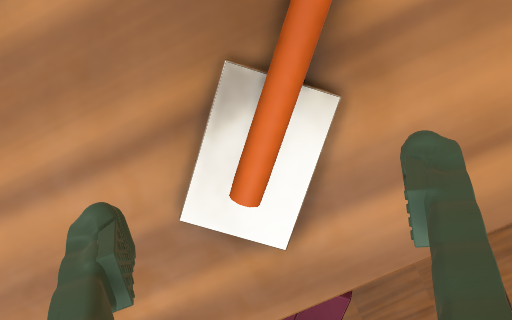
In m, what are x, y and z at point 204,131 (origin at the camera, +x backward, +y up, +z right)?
(-0.222, 0.013, -0.024)

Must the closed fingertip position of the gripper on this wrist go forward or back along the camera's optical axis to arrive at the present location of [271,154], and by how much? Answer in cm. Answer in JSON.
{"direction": "forward", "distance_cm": 4.4}

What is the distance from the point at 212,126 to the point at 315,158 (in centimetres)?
5.0

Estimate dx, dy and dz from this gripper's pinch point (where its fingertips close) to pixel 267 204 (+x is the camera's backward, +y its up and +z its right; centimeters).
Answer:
(-5.8, -0.8, 0.3)

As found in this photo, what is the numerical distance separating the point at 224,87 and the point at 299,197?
0.205ft

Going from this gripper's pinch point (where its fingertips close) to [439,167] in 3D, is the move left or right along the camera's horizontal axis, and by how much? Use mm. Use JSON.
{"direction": "right", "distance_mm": 52}

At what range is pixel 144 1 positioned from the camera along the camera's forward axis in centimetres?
21.1

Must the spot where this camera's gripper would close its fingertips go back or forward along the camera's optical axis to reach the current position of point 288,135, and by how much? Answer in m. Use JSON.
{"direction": "forward", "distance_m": 0.049}

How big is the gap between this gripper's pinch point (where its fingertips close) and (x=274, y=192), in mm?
57

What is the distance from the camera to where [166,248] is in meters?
0.249

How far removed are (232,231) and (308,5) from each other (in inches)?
4.32

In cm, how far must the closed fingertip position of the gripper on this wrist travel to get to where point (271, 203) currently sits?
5.9

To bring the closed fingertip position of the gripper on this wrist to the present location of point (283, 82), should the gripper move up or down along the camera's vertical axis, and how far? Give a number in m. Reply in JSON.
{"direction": "up", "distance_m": 0.046}

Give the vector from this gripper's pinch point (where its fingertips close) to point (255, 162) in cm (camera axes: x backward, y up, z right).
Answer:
(-4.4, 1.2, -0.3)

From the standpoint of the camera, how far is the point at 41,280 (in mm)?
255

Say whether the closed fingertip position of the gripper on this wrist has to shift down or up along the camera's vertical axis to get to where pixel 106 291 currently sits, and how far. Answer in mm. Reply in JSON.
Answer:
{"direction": "down", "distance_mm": 23}

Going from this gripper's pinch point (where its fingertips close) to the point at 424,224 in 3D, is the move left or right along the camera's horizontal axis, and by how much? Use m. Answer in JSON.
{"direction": "right", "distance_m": 0.043}

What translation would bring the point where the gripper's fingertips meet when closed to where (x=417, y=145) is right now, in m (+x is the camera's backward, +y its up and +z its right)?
(0.020, 0.018, 0.048)

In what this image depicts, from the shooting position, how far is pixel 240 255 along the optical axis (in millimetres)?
250

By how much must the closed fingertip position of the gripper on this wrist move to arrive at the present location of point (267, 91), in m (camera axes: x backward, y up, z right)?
(-0.034, 0.043, 0.002)
